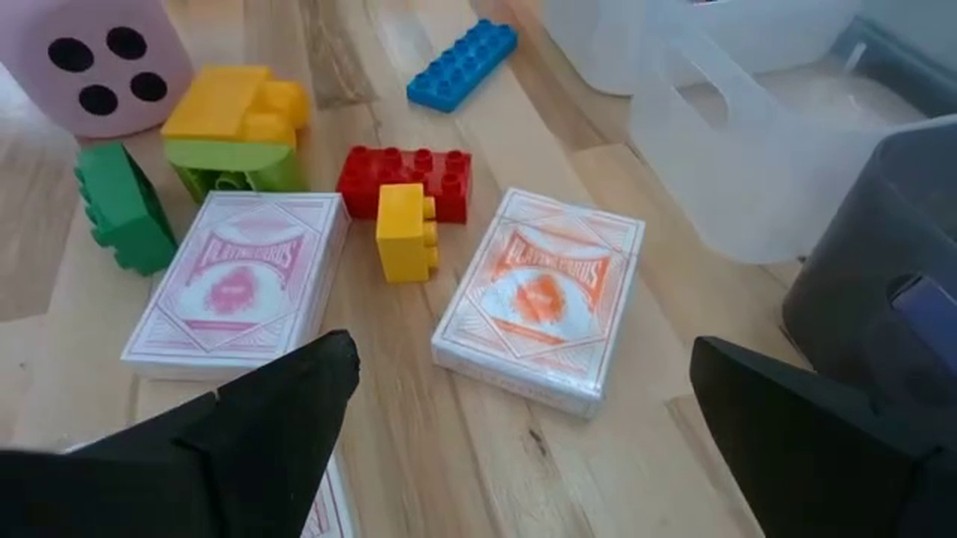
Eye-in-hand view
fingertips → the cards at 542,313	3.3 in
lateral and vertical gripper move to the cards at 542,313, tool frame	0.5 in to the right and 1.1 in down
